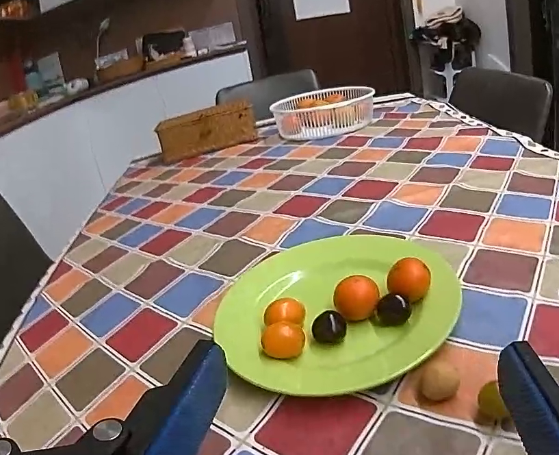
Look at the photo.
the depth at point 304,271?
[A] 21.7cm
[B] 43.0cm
B
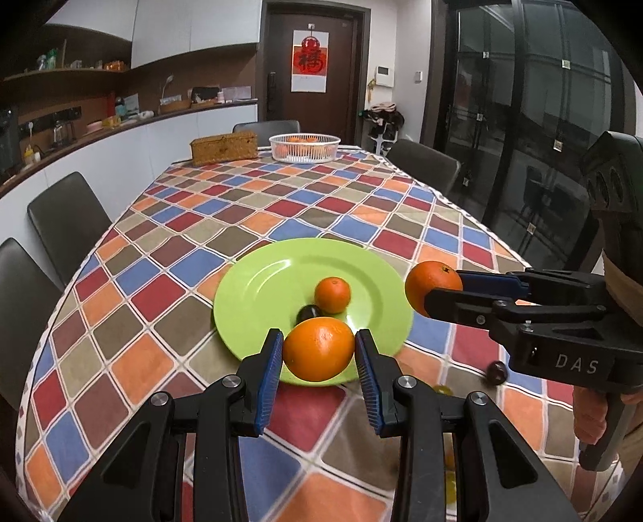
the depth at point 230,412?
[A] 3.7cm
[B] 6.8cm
B
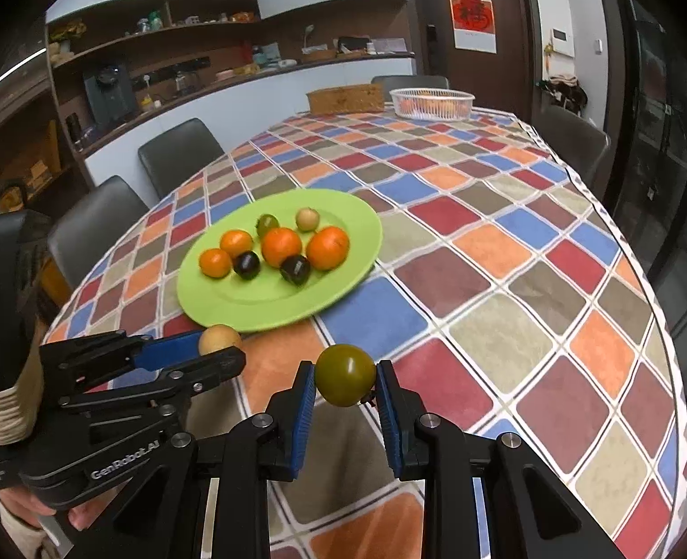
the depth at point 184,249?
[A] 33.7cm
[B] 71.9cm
A
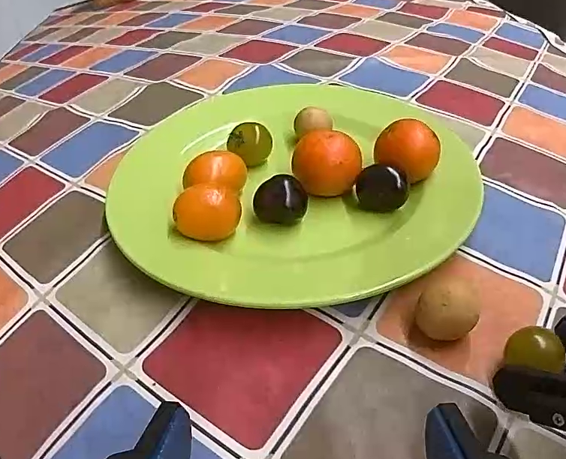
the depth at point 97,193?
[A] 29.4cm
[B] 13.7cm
A
